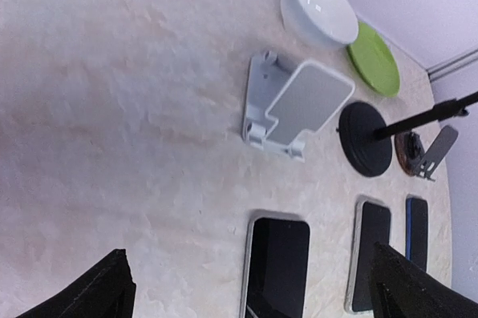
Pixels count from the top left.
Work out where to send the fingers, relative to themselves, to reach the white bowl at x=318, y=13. Right: 4.2 inches, up: 2.6 inches, forward: 14.1 inches
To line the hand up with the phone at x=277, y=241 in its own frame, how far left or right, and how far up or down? Right: 1.1 inches, down: 5.0 inches
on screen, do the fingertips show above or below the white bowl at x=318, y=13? Below
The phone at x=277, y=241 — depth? 10.2 inches
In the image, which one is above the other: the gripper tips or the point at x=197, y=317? The gripper tips
